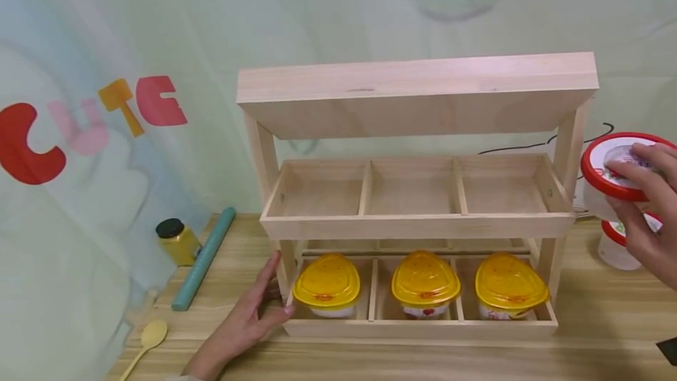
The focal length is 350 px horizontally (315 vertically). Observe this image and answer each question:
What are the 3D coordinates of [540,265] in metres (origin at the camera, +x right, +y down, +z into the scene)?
(0.316, 0.132, 0.523)

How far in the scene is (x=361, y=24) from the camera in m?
0.49

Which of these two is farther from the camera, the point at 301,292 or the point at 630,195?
the point at 301,292

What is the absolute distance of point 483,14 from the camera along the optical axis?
0.46 metres

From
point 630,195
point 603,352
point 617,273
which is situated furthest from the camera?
point 617,273

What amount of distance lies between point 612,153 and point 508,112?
0.416ft

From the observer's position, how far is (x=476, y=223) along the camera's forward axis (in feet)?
1.37

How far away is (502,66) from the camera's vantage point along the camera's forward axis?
35.8 centimetres

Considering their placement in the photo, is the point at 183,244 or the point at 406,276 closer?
the point at 406,276

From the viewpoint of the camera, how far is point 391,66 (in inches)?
14.98

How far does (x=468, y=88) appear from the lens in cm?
36.3

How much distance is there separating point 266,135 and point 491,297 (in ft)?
1.27

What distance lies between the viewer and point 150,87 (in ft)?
1.98

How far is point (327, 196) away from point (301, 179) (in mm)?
52

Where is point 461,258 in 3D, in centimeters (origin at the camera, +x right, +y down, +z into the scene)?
(20.5, 12.6, 57.2)

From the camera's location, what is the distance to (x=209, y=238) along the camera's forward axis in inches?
28.41

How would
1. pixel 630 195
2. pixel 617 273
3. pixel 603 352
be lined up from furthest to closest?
pixel 617 273
pixel 603 352
pixel 630 195

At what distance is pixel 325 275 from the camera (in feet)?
1.70

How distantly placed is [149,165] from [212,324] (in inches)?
12.17

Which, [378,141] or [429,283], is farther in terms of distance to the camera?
[378,141]

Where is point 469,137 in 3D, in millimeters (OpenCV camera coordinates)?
(238, -107, 614)

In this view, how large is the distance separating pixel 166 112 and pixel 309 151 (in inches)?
9.75

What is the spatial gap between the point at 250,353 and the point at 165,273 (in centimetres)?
24.9
